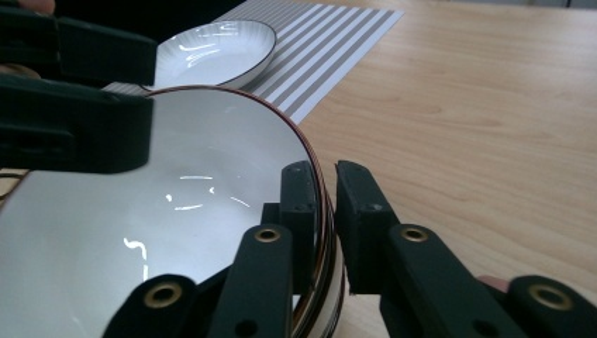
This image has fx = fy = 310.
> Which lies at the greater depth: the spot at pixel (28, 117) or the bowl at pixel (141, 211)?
the bowl at pixel (141, 211)
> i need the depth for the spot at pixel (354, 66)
36.2 centimetres
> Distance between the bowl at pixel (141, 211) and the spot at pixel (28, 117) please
10.8 centimetres
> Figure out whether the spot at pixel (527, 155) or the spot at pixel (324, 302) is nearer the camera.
the spot at pixel (324, 302)
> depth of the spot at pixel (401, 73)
33.6 centimetres
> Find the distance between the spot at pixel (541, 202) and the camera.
21.0 centimetres
